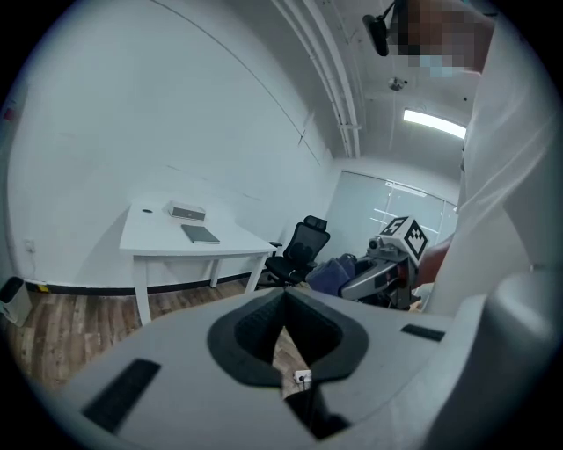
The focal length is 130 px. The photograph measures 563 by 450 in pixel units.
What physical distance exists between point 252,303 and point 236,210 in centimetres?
125.8

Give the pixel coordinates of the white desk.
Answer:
(158,240)

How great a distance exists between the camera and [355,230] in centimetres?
233.5

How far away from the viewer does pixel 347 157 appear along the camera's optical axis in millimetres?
2498

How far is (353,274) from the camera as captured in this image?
0.639 ft

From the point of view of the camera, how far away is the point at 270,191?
1522 millimetres

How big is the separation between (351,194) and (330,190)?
43.9 cm

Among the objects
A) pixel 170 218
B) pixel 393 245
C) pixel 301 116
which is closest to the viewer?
pixel 393 245

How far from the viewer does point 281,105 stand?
1161 millimetres

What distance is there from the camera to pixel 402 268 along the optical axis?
0.164m

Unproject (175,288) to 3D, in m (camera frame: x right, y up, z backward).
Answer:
(-0.961, -0.591, -0.922)

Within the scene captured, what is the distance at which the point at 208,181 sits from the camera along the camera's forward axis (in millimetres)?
940

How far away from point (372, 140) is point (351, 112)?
4.383 ft

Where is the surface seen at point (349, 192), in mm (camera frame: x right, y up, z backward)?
(1334, 603, -2454)

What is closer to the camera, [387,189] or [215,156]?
[215,156]

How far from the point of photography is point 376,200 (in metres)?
2.206

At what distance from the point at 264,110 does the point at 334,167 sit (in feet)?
6.714

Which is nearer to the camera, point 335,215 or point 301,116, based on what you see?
point 301,116
